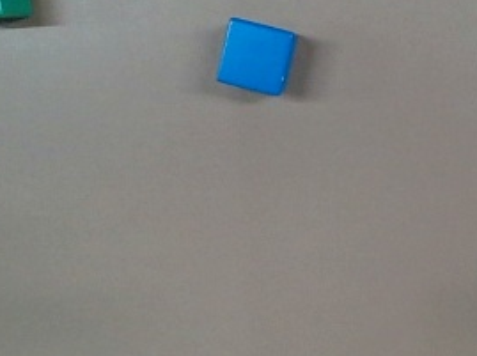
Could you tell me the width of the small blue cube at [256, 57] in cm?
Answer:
About 5.0 cm, judging by the image.
